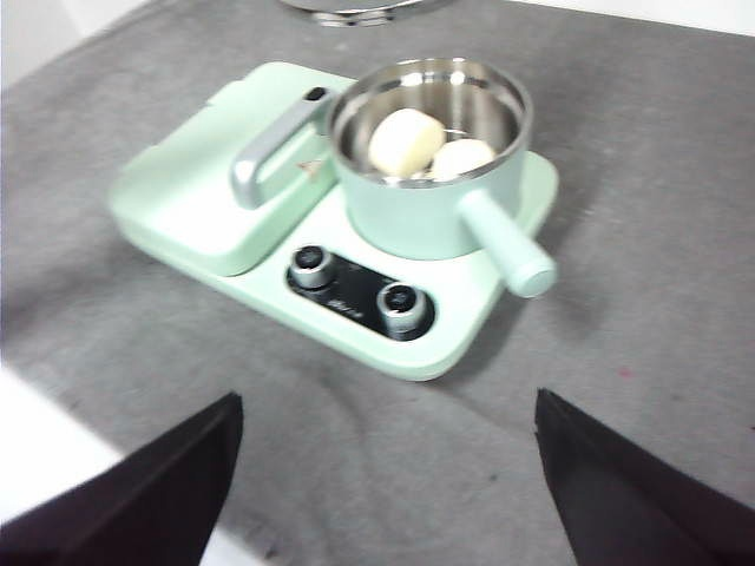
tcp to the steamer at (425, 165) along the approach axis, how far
13.3 inches
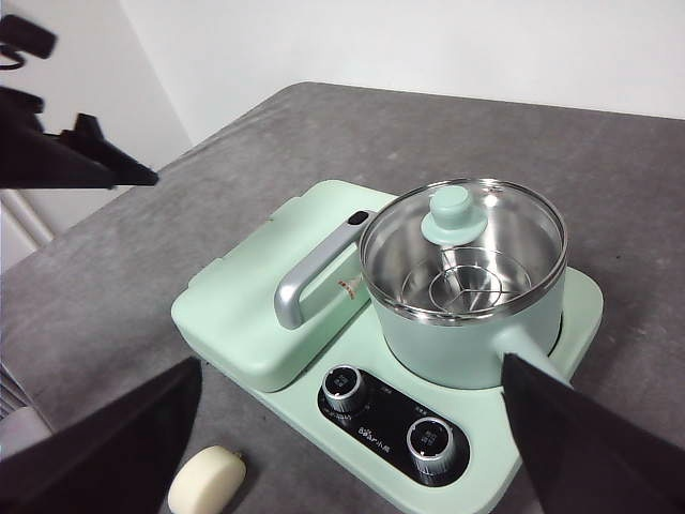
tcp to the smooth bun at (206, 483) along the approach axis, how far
7.6 inches
